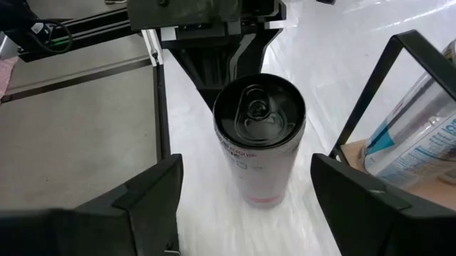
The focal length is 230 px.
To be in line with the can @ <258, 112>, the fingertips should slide 9 mm right.
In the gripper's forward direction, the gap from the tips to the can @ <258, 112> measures 37 mm.
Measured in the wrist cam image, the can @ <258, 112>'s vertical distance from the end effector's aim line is 16 mm up.
